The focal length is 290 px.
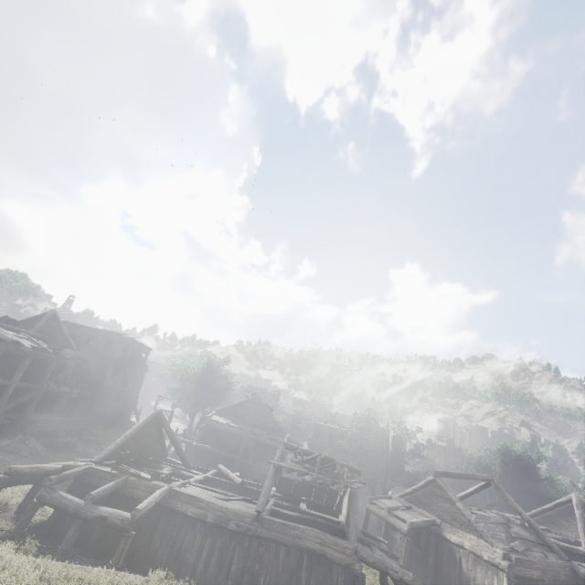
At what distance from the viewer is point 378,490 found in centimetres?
4038

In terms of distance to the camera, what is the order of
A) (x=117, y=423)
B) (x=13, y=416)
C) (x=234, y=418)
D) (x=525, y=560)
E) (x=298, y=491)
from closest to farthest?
(x=525, y=560)
(x=298, y=491)
(x=13, y=416)
(x=234, y=418)
(x=117, y=423)

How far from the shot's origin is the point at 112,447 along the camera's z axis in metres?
16.7

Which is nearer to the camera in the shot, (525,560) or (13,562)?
(13,562)

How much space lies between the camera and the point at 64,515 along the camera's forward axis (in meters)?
14.0

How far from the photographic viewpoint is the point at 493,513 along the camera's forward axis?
2566 cm

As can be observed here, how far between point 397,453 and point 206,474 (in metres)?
23.2

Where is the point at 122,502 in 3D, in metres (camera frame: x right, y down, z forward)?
(-8.27, 10.18, 14.20)

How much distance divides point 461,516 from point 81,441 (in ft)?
99.3

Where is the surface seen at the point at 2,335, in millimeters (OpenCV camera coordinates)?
(-19596, 2870, 19750)

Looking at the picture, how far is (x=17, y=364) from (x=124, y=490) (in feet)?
53.8

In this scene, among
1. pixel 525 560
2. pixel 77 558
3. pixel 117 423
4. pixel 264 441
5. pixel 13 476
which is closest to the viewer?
pixel 77 558

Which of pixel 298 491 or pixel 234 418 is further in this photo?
pixel 234 418

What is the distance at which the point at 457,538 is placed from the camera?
17797 mm

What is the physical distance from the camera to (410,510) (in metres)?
21.2

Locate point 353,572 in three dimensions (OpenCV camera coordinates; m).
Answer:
(2.58, 11.90, 12.42)

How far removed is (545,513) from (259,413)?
27.6 metres

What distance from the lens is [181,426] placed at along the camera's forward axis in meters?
51.8

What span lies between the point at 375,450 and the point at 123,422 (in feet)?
101

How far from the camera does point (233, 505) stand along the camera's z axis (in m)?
14.7

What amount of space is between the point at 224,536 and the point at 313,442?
95.1 feet

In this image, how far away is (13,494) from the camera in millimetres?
15562

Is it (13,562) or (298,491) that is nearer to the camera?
(13,562)
